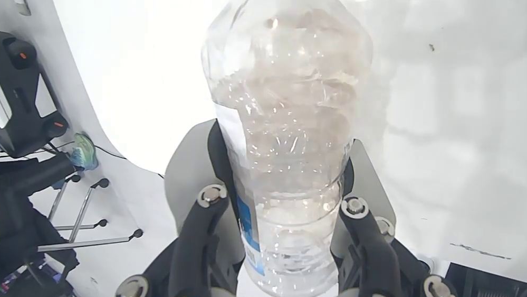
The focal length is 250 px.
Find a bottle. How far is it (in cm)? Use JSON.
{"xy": [286, 56], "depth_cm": 7.8}
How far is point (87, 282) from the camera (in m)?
3.154
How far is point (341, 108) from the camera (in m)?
0.091
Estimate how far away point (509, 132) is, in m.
0.121
